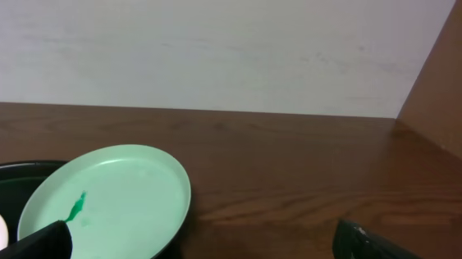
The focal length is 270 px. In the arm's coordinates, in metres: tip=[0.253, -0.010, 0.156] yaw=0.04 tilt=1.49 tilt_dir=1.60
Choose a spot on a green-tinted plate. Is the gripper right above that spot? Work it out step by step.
Green-tinted plate: pixel (130, 177)
Going straight down, the gripper lands: below the picture
Offset right in the picture ≈ -0.080 m
Offset up in the picture ≈ 0.212 m
Picture right, in the arm's axes = (cos(yaw), sin(yaw)) = (cos(0.04), sin(0.04)) = (0.999, 0.040)
Picture up, in the arm's axes = (-sin(yaw), cos(yaw)) = (-0.040, 0.999)
Move = offset right × picture right + offset up × picture up = -0.080 × (0.999, 0.040) + 0.212 × (-0.040, 0.999) = (-0.088, 0.209) m
Target = tip + move = (0.253, -0.010) + (-0.088, 0.209) = (0.165, 0.199) m
Distance to move = √((-0.088)² + 0.209²) = 0.227 m
Lined up (within 0.02 m)? 0.227 ≥ 0.02, so no
